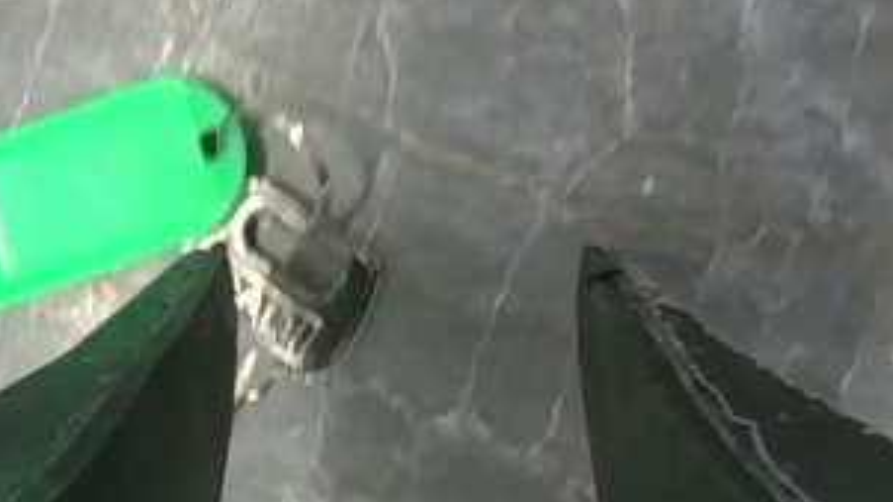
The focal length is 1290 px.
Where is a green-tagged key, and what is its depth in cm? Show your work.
Location: (114, 179)
Opposite edges: (52, 113), (110, 272)
Span in pixels = sqrt((110 - 52)^2 + (272 - 113)^2) = 169 px
True span ≈ 2.2 cm
Distance from the camera = focal length * true span / span in pixels = 1290 * 2.2 / 169 = 16.8 cm
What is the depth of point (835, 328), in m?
0.154
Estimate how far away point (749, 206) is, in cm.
15.6
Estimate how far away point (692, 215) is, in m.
0.157
